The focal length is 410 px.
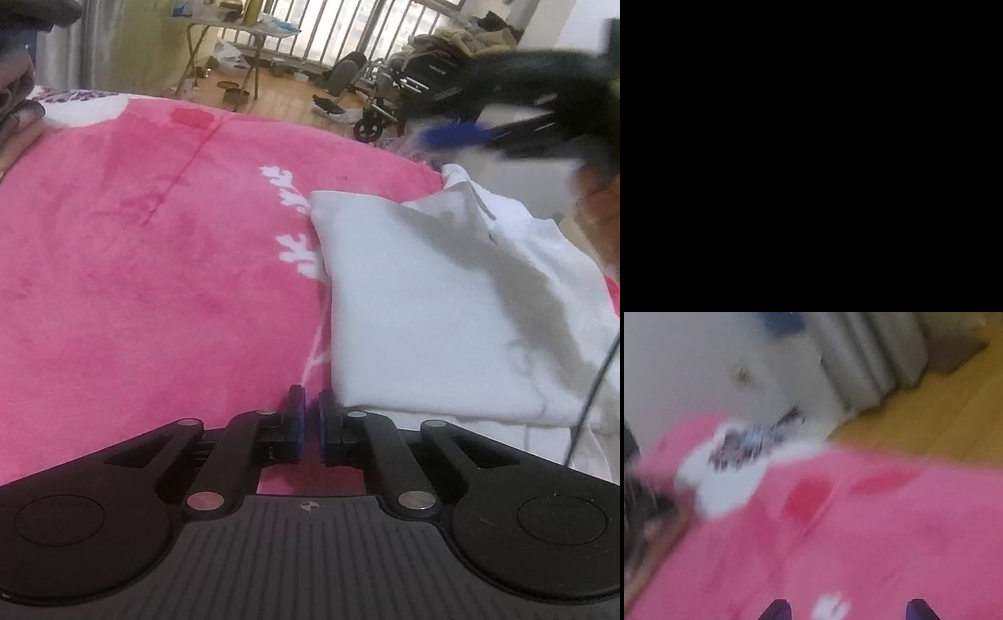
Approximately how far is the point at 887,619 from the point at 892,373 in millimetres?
1260

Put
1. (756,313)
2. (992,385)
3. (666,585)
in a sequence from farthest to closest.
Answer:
(756,313) → (992,385) → (666,585)

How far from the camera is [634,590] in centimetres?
31.6

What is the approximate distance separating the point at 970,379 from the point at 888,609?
1.136 m

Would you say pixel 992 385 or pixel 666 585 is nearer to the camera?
pixel 666 585

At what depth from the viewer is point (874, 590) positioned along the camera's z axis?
0.218m

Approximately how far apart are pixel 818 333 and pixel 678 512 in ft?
3.523

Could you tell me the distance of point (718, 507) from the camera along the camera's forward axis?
0.347 meters

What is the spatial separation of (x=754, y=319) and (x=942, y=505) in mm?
1340

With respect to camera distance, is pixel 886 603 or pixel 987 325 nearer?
pixel 886 603

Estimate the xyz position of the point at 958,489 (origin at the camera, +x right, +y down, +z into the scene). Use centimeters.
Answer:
(8.9, 1.3, 24.3)

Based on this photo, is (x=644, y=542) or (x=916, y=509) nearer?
(x=916, y=509)

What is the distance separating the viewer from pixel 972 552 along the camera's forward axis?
8.10 inches

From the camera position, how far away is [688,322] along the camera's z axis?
1293 mm

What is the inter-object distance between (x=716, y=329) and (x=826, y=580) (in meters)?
1.299

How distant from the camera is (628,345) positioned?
119.3 cm

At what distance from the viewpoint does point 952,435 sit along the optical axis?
104.1cm

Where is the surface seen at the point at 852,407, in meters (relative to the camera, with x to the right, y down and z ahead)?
(0.130, -0.199, 1.369)

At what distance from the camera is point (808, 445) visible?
35.1 centimetres

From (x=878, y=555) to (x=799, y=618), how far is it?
0.194 feet

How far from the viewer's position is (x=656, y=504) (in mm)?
361

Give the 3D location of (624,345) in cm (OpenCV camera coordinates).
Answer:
(-60.8, -39.7, 118.2)

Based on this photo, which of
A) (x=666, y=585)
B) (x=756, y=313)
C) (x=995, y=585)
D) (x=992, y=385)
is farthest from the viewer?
(x=756, y=313)
